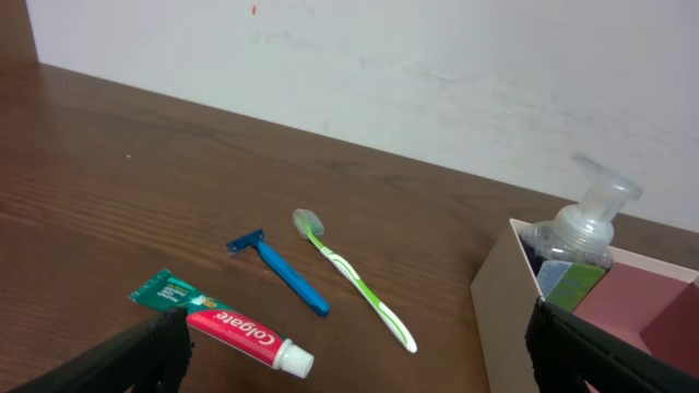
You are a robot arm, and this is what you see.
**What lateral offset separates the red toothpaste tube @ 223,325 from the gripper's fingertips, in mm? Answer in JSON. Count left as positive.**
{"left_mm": 93}

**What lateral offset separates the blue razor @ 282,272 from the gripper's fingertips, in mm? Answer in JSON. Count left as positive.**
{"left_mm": 63}

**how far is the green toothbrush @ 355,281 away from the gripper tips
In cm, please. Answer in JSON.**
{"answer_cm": 24.5}

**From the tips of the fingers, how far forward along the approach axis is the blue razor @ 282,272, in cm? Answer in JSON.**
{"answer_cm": 18.6}

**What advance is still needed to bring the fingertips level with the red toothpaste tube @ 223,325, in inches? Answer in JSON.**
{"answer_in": 4.6}

